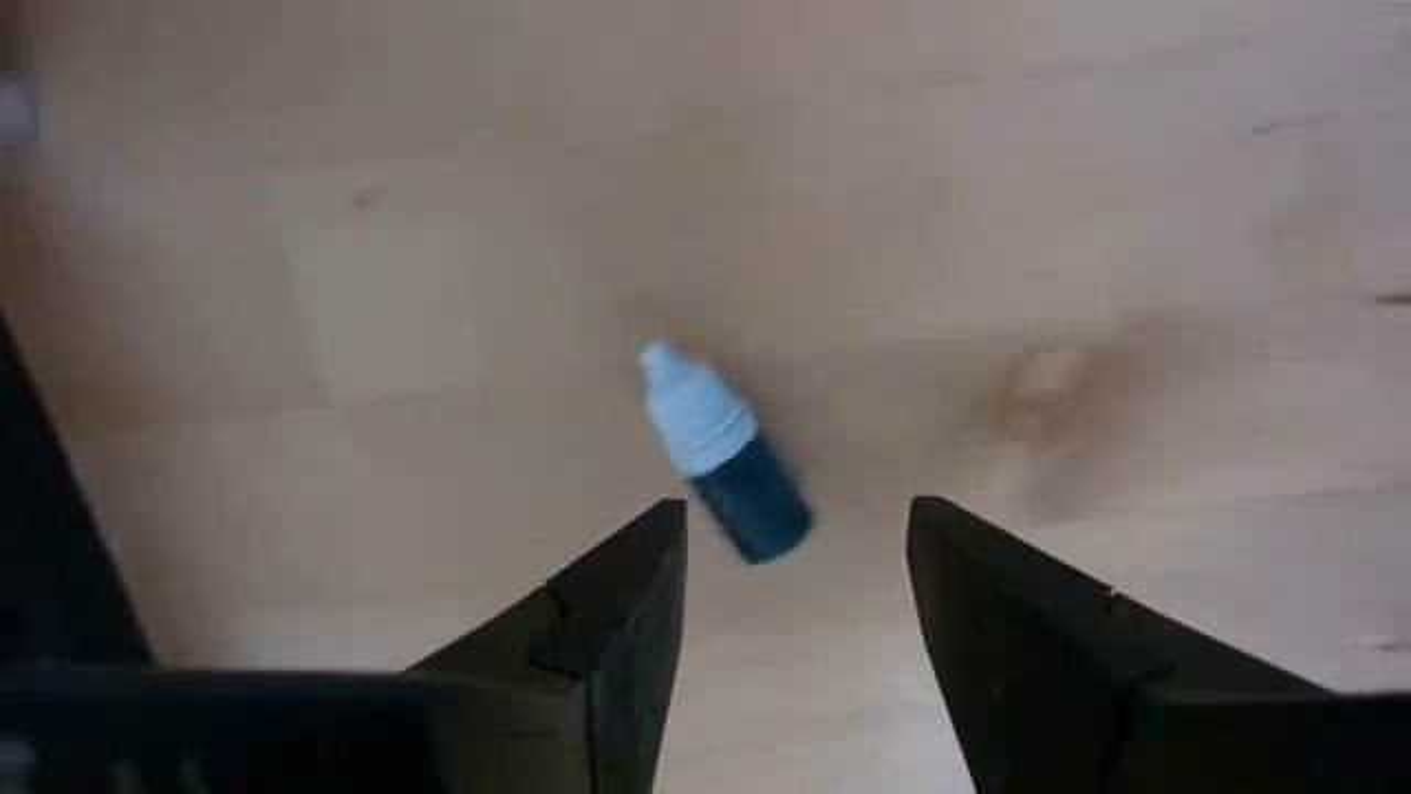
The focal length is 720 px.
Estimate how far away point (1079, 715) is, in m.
0.06
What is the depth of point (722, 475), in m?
0.14
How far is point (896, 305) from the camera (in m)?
0.15
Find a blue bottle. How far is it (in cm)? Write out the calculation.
Pixel: (702, 417)
Edges: (656, 343), (781, 553)
Size in the image = √((781 - 656)² + (553 - 343)²) = 244 px
Actual size ≈ 5.0 cm
Depth = focal length · actual size / size in the image = 720 · 5.0 / 244 = 14.8 cm
